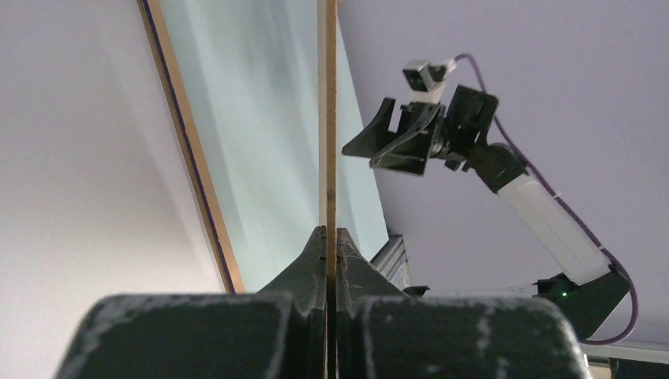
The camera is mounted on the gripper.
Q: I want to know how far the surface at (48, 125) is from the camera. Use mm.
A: roughly 296 mm
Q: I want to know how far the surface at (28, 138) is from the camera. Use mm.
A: roughly 283 mm
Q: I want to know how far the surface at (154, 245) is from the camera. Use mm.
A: roughly 364 mm
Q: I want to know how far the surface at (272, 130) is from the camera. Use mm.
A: roughly 554 mm
